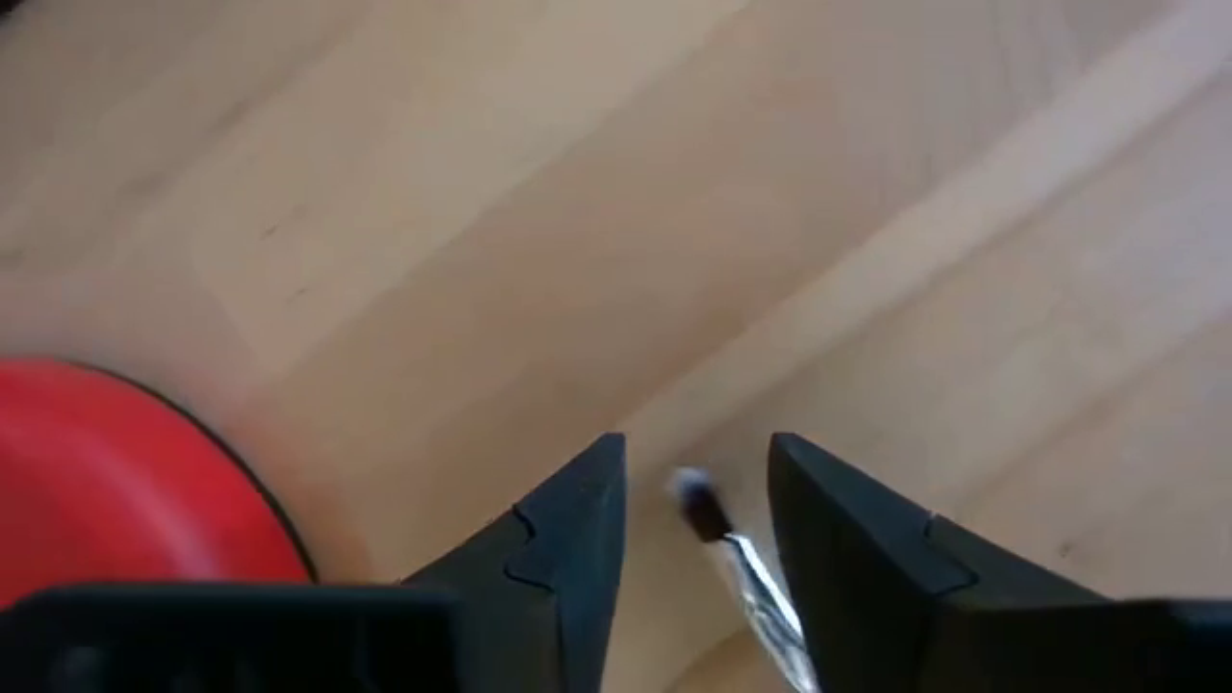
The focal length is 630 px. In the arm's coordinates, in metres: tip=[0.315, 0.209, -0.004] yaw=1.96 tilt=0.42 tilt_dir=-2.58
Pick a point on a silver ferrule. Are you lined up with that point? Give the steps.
Silver ferrule: at (728, 557)
Where the gripper would land: (679, 460)
Gap right in the picture ≈ 0.008 m
Gap up in the picture ≈ -0.016 m
Picture right, in the arm's axes = (cos(yaw), sin(yaw)) = (cos(1.96), sin(1.96)) = (-0.379, 0.925)
Picture up, in the arm's axes = (-sin(yaw), cos(yaw)) = (-0.925, -0.379)
Move = gap right × picture right + gap up × picture up = 0.008 × (-0.379, 0.925) + (-0.016) × (-0.925, -0.379) = (0.012, 0.013) m
New position = tip + move = (0.315, 0.209) + (0.012, 0.013) = (0.327, 0.222) m
Distance to move = √(0.012² + 0.013²) = 0.018 m
Lined up (within 0.02 m)? 0.018 < 0.02, so yes
